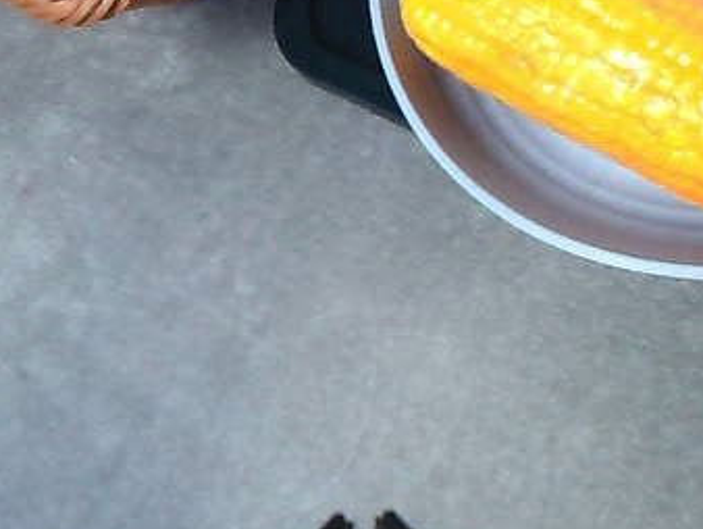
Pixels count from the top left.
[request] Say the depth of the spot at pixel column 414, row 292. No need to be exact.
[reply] ~282mm.
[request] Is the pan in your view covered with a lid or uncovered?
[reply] It is uncovered.
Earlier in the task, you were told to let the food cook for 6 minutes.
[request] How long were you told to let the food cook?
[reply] 6 minutes
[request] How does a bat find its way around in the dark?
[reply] Most bats use echolocation, making calls and listening for the echoes.
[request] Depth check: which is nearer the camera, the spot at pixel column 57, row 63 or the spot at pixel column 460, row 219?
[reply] The spot at pixel column 460, row 219.
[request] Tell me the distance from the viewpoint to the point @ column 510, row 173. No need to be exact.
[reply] ~262mm.
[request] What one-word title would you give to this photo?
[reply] Cooking
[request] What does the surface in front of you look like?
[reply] It is a plain, mottled grey surface.
